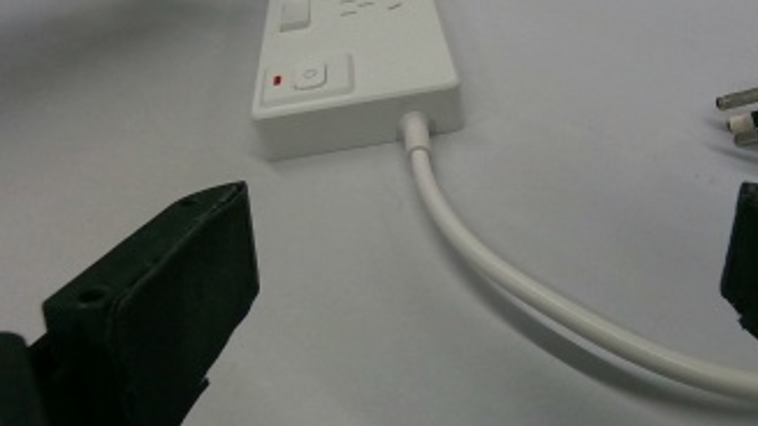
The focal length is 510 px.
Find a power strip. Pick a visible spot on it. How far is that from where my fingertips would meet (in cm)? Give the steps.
Where the fingertips would meet: at (481, 195), depth ≈ 11.2 cm
Power strip: at (355, 63), depth ≈ 22.0 cm
Forward = object depth - fingertip depth = 22.0 - 11.2 = 10.8 cm
Right of the fingertips ≈ -4.6 cm
Down from the fingertips ≈ -5.1 cm
Straight-line distance = sqrt(forward^2 + right^2 + down^2) = sqrt(10.8^2 + (-4.6)^2 + (-5.1)^2) = 12.8 cm
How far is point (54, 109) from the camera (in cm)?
25.6
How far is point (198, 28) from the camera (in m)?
0.303
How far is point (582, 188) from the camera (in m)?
0.192
